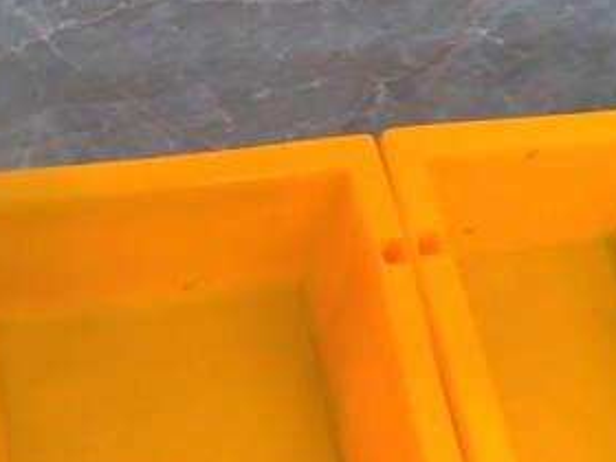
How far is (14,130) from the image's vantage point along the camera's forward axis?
303mm

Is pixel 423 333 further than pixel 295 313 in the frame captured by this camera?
No

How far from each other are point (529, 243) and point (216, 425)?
0.129 m

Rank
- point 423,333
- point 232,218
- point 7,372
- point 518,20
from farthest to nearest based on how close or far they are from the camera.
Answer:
point 518,20, point 7,372, point 232,218, point 423,333

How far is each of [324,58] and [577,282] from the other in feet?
0.416

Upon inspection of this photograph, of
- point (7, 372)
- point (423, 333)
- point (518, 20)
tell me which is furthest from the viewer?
point (518, 20)

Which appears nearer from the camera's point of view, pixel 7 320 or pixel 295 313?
pixel 7 320

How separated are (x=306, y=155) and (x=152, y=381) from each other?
0.293 ft

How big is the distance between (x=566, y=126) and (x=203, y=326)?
12.4 centimetres

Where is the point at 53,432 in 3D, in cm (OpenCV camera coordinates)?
(-7.7, 6.1, 25.6)

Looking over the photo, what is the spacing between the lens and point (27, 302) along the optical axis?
250 millimetres

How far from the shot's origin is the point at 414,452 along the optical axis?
203 mm

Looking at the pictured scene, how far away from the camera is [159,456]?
25.9 centimetres

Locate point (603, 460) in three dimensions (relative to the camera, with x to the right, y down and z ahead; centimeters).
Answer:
(10.1, 7.8, 28.6)

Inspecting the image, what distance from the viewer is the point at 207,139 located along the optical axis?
31.5 centimetres

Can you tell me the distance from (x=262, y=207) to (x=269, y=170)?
0.047 ft

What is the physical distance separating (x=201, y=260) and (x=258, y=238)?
0.061 feet

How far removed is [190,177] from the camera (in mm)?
219

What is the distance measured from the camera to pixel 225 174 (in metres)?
0.221

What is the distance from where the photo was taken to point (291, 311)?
0.283 m

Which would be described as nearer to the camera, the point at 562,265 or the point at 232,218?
the point at 232,218

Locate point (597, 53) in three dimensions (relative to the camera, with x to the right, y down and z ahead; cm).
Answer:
(12.0, -7.2, 36.7)

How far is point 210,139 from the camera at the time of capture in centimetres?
31.5
